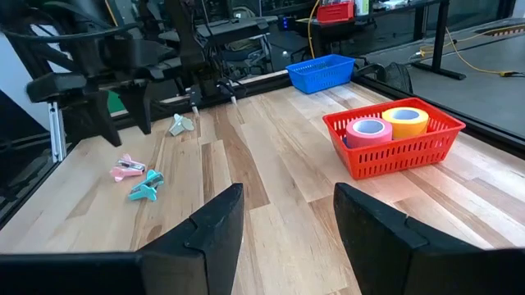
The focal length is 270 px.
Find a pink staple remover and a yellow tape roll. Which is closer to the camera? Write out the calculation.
Pink staple remover: at (128, 168), depth ≈ 47.7 cm
Yellow tape roll: at (407, 118), depth ≈ 37.6 cm
Comparison: 37.6 < 47.7
Closer to the camera: yellow tape roll
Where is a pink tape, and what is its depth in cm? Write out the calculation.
Location: (369, 130)
Edge pixels: (346, 133), (391, 133)
Apparent size = 391 − 346 = 45 px
Actual size ≈ 5.6 cm
Distance from the camera = focal length × actual size / apparent size = 270 × 5.6 / 45 = 33.6 cm
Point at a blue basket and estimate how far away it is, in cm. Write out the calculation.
Location: (317, 74)
Edge pixels: (291, 81), (352, 65)
Apparent size = √((352 − 291)² + (81 − 65)²) = 63 px
Actual size ≈ 16.0 cm
Distance from the camera = focal length × actual size / apparent size = 270 × 16.0 / 63 = 68.6 cm
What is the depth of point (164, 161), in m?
0.508
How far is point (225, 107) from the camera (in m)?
0.705
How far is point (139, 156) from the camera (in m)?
0.545
